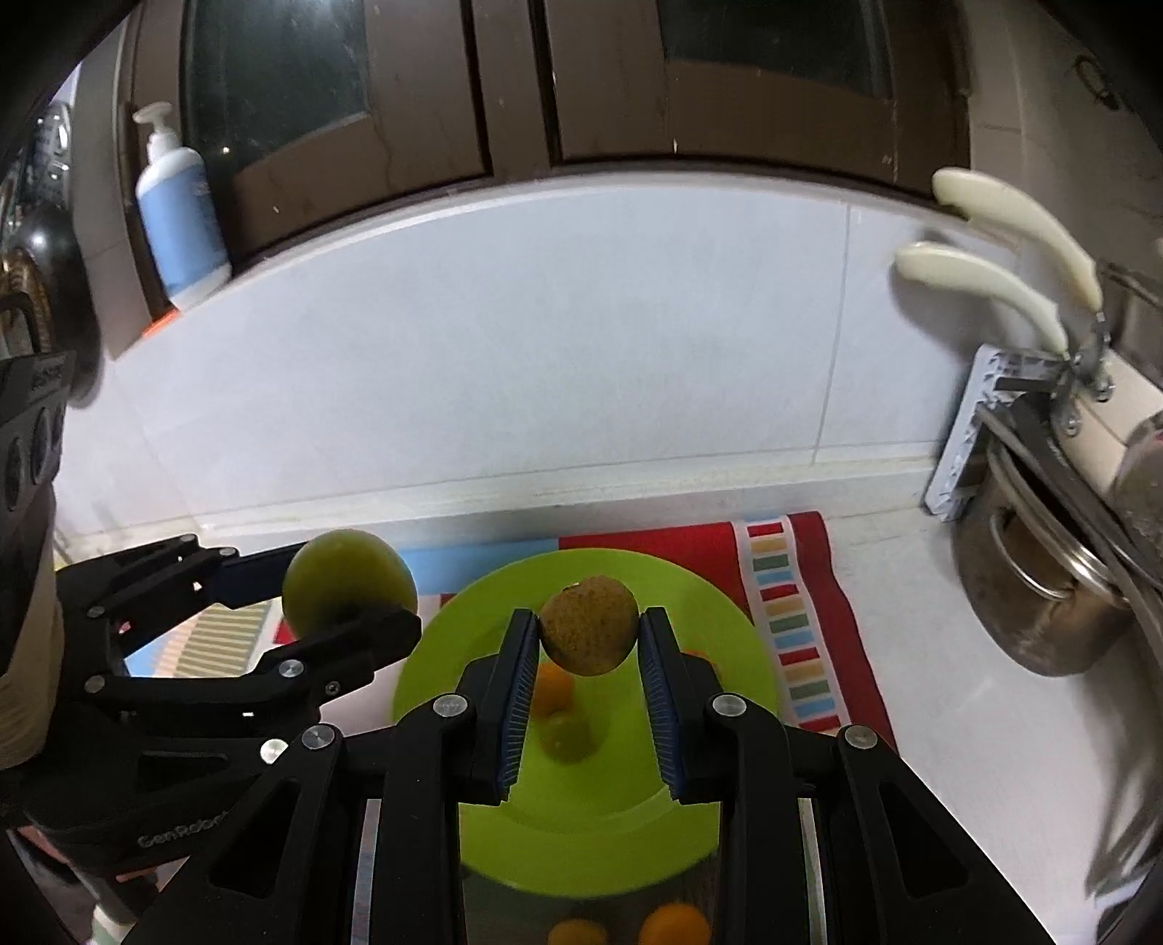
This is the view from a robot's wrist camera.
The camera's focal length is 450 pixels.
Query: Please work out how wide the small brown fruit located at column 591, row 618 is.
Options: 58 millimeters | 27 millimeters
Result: 27 millimeters
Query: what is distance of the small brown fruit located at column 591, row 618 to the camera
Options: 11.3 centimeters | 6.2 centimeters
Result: 11.3 centimeters
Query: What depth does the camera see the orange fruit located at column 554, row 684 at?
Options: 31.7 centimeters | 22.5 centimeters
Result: 22.5 centimeters
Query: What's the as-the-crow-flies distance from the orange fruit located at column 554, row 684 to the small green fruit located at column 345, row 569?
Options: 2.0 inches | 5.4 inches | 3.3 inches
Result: 5.4 inches
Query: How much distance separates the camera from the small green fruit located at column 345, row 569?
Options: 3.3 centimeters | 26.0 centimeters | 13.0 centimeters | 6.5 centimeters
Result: 13.0 centimeters
